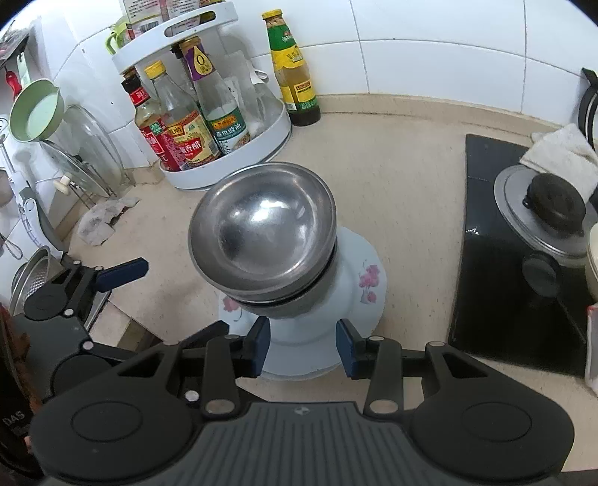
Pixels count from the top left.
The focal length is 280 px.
Which is nearest the camera out of the spot at pixel (209, 422) and the spot at pixel (241, 217)?

The spot at pixel (209, 422).

For the log: distance between the spot at pixel (209, 422) and the spot at pixel (213, 373)? No need to be exact.

2 centimetres.

Distance of the spot at pixel (256, 191) from the lens? No need to be exact.

23 centimetres.

